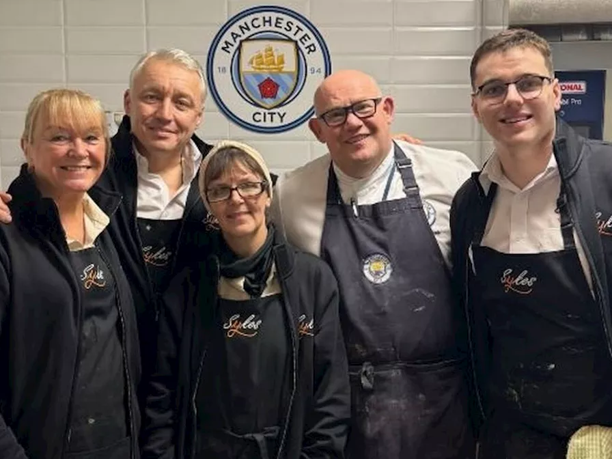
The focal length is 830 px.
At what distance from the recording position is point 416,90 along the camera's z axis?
284 cm

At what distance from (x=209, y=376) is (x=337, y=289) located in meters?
0.35

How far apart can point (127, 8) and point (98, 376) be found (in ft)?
5.33

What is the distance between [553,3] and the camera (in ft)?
7.65

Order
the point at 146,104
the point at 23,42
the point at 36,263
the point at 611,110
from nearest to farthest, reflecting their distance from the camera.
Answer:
1. the point at 36,263
2. the point at 146,104
3. the point at 611,110
4. the point at 23,42

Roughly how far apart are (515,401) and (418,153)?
0.68m

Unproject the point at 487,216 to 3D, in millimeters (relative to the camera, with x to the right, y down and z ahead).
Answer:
(415, -30, 1873)

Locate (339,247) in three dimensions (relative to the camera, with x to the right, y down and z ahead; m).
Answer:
(0.08, 0.04, 1.98)

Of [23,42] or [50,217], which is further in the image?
[23,42]

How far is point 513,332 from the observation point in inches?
71.0

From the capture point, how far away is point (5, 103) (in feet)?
9.76

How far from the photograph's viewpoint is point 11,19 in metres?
2.94

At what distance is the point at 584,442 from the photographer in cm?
172

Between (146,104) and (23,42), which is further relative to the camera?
(23,42)

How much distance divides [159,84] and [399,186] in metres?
0.62

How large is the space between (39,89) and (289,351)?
1.65 metres

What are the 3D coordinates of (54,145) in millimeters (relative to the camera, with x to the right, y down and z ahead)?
(-493, -165, 1650)

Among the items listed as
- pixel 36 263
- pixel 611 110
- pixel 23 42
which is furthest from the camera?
pixel 23 42

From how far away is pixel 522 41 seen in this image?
5.69ft

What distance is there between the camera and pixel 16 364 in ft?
5.22

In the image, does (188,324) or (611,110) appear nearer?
(188,324)

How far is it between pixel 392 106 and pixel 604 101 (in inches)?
28.8

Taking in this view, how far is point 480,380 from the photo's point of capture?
1939 mm
